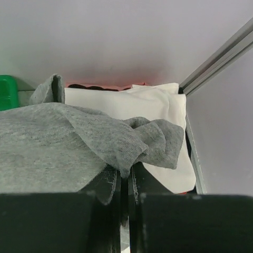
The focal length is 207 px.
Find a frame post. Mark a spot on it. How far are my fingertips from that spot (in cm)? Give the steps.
Where the fingertips would meet: at (125, 155), depth ≈ 14.9 cm
Frame post: at (234, 47), depth ≈ 38.6 cm
Forward = object depth - fingertip depth = 38.6 - 14.9 = 23.7 cm
Right of the fingertips ≈ 20.4 cm
Down from the fingertips ≈ -17.1 cm
Total distance = √(forward² + right² + down²) = √(23.7² + 20.4² + (-17.1)²) = 35.6 cm
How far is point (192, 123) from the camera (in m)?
0.56
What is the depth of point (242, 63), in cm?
39.2
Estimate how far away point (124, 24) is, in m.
0.30
